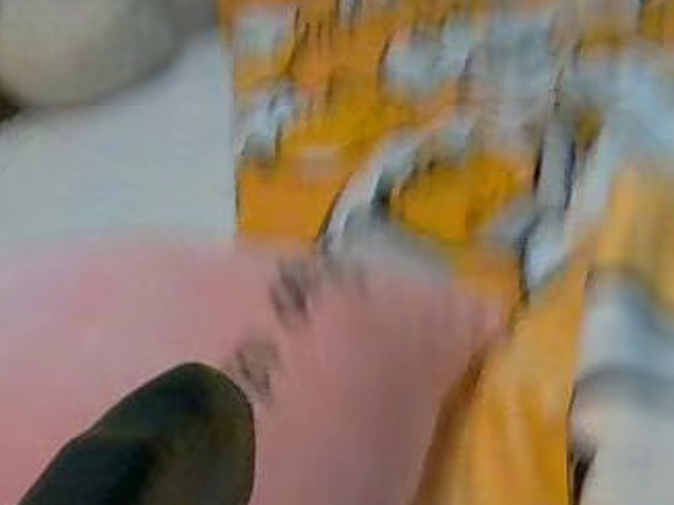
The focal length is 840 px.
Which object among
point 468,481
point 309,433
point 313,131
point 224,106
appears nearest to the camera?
point 309,433

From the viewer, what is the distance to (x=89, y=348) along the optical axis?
0.233 m

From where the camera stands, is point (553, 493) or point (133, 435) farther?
point (553, 493)

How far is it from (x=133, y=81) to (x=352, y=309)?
2.618 ft

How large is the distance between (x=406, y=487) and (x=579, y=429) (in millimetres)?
54

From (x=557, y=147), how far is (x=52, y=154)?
1.831 ft

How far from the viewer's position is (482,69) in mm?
704

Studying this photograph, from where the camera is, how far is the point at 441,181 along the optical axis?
0.530 meters

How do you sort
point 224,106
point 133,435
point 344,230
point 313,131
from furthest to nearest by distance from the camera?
point 224,106, point 313,131, point 344,230, point 133,435

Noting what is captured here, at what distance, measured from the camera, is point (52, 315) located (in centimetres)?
24.9

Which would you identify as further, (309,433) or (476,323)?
(476,323)

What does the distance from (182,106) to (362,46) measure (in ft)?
0.632

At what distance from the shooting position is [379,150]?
2.026 feet

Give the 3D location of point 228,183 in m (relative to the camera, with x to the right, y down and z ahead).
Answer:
(-0.082, -0.052, 0.683)

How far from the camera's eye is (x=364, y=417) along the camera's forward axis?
0.240m

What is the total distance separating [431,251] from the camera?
1.512 feet

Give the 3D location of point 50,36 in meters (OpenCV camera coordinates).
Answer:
(-0.302, -0.228, 0.978)

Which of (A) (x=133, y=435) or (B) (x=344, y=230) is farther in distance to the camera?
(B) (x=344, y=230)

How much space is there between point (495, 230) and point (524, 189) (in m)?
0.046

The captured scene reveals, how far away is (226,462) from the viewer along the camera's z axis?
3.81 inches

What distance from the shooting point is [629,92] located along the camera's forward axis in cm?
56.2

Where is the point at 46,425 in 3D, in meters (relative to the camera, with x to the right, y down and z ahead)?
(-0.068, 0.041, 0.207)

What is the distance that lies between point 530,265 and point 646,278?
140 millimetres
